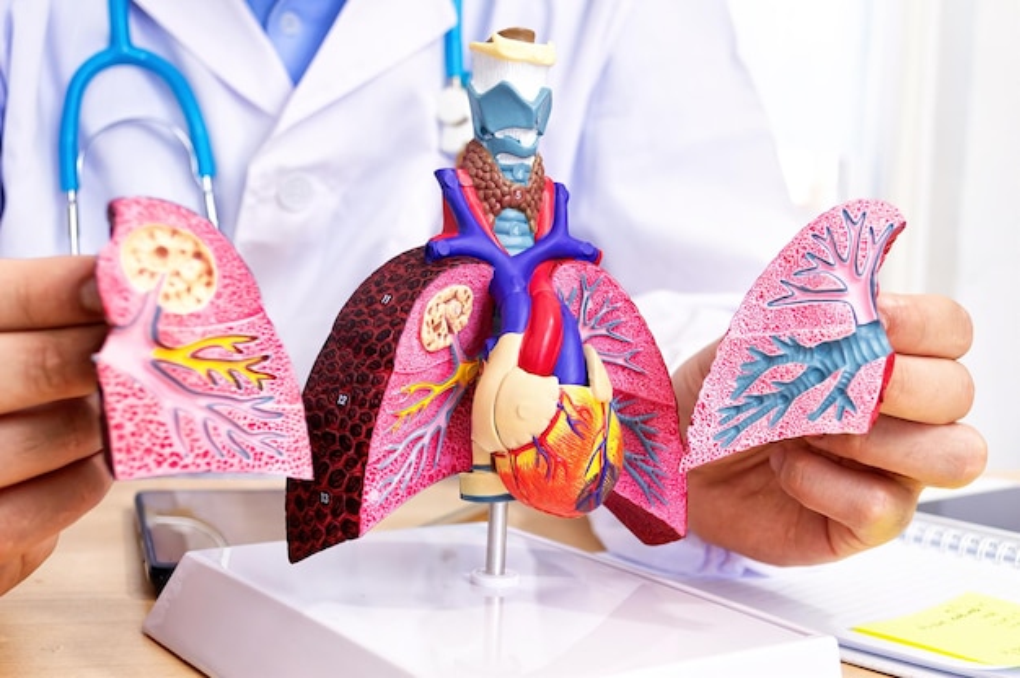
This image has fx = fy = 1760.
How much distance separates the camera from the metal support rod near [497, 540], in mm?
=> The depth at the metal support rod near [497, 540] is 1255 millimeters.
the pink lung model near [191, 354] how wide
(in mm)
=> The real width of the pink lung model near [191, 354] is roughly 105 millimeters.
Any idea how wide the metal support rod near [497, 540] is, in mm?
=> The metal support rod near [497, 540] is approximately 13 millimeters in width.
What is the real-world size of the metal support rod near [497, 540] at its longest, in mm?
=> Measured along its longest side, the metal support rod near [497, 540] is about 52 millimeters.
